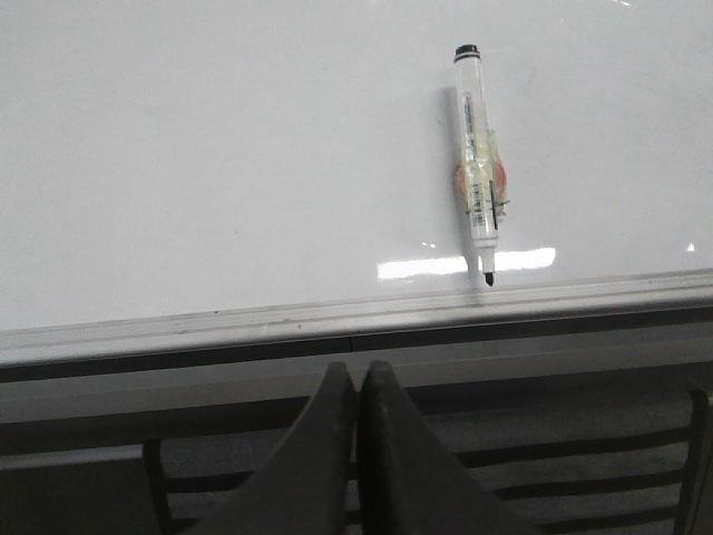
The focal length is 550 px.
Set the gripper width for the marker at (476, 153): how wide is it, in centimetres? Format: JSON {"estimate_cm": 1.8}
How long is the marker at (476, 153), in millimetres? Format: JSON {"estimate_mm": 137}
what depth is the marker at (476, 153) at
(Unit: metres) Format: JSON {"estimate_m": 0.307}
